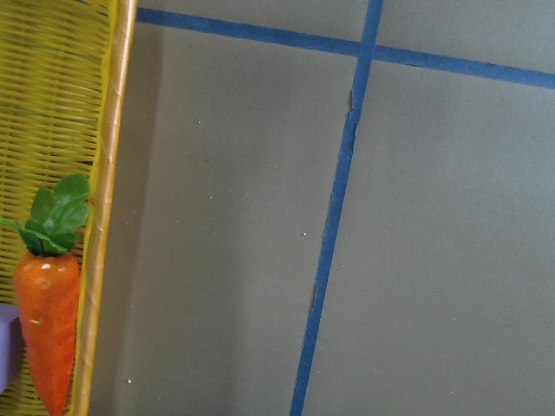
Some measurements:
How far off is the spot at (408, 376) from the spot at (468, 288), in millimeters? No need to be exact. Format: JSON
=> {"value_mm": 87}
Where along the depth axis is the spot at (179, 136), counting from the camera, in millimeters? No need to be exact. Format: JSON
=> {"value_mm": 301}
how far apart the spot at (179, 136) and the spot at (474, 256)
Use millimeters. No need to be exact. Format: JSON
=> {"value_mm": 243}
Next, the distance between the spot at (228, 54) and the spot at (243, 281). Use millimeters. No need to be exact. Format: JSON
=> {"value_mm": 173}
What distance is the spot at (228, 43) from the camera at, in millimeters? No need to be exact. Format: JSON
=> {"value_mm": 290}
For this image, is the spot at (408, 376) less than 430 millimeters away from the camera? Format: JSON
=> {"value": true}
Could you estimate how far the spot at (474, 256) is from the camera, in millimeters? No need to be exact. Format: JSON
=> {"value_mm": 309}
